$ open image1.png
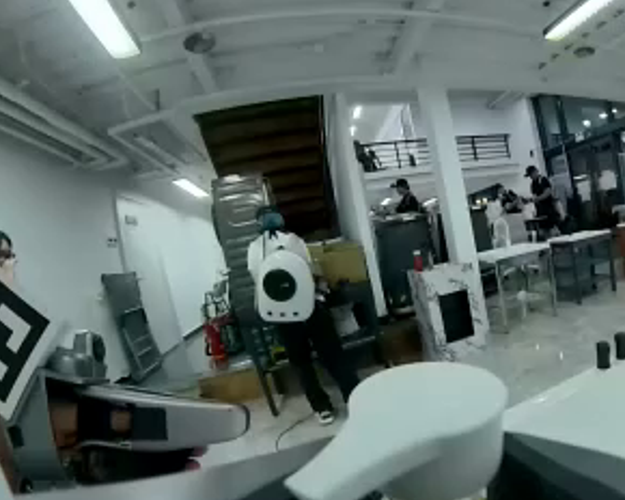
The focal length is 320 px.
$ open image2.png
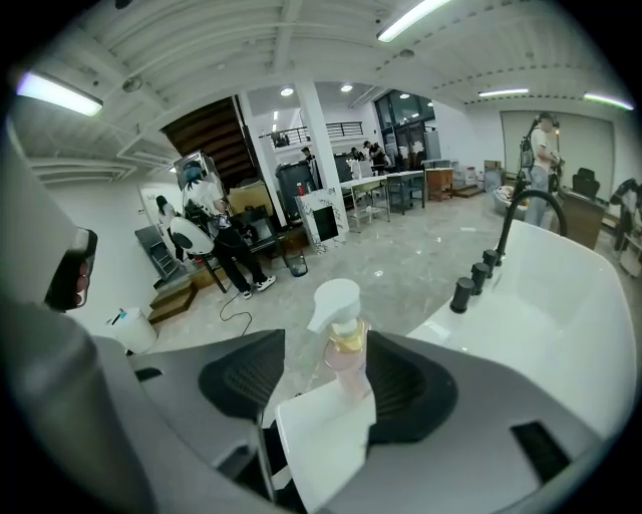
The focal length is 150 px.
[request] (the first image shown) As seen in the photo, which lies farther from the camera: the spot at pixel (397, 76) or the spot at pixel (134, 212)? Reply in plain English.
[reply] The spot at pixel (134, 212) is further.
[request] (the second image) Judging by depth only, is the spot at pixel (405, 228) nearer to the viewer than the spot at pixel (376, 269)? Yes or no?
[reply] No
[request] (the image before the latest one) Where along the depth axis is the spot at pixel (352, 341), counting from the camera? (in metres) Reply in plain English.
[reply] That's 2.60 meters.
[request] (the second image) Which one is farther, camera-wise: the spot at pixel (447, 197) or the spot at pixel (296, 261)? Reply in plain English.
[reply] Looks like the spot at pixel (447, 197).
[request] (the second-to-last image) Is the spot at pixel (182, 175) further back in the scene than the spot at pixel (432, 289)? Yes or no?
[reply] Yes
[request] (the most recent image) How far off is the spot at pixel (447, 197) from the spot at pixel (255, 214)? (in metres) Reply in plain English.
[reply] Roughly 4.29 meters.
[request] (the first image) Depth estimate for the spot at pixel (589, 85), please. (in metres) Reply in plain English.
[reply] Maybe 3.09 meters.
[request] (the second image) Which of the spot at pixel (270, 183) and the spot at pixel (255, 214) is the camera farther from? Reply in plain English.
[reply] I'd go with the spot at pixel (270, 183).
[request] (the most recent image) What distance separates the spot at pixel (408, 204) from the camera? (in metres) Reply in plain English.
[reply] 3.13 meters from the camera.
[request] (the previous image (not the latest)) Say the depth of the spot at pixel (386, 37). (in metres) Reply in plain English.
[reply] 2.64 meters.
